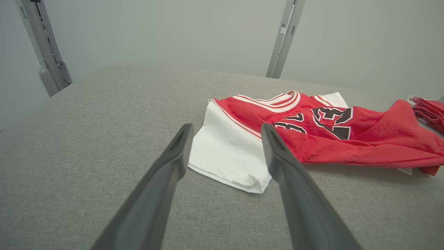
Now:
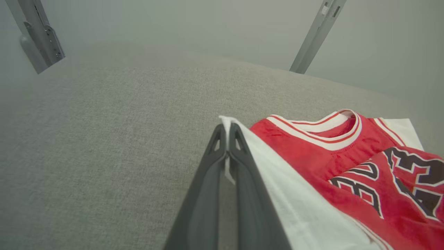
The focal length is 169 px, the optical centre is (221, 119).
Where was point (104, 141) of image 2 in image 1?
[122, 113]
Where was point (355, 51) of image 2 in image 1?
[315, 60]
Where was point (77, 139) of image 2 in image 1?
[104, 113]
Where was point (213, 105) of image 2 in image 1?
[194, 94]
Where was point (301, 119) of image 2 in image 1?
[257, 98]
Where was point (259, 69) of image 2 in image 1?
[231, 74]
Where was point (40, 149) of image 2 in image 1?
[81, 119]
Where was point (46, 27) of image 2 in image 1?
[59, 62]
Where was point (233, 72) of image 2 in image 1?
[210, 76]
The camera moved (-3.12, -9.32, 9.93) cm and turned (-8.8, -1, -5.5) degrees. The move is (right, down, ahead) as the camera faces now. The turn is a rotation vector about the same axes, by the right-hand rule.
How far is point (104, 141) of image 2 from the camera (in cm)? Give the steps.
Same point in image 1: (122, 113)
Lens distortion: small
With the camera's turn undone = (122, 113) rotated by (8.8, 1, 5.5) degrees = (126, 77)
Shift in y = 77 - 141 = -64 px
Pixels from centre = 77 - 119 = -42 px
Depth = (focal length · move down - pixels from centre · move ahead) / shift = (169 · (-9.32) - (-42) · 9.93) / (-64) = (-1575.08 - (-417.06)) / (-64) = -1158.02 / (-64) = 18.1 cm
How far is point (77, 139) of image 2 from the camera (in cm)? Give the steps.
Same point in image 1: (104, 113)
Lens distortion: small
With the camera's turn undone = (104, 113) rotated by (8.8, 1, 5.5) degrees = (108, 76)
Shift in y = 76 - 139 = -63 px
Pixels from centre = 76 - 119 = -43 px
Depth = (focal length · move down - pixels from centre · move ahead) / shift = (169 · (-9.32) - (-43) · 9.93) / (-63) = (-1575.08 - (-426.99)) / (-63) = -1148.09 / (-63) = 18.2 cm
